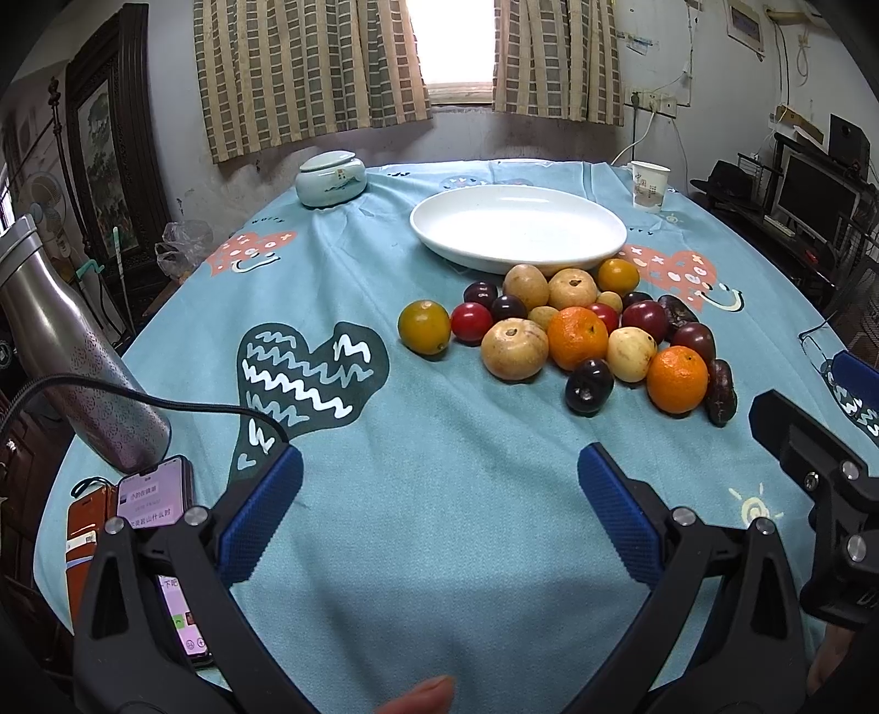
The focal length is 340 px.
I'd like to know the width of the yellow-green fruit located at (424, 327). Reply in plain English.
About 3.8 cm.
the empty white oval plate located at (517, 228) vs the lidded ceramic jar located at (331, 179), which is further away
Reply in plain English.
The lidded ceramic jar is the more distant one.
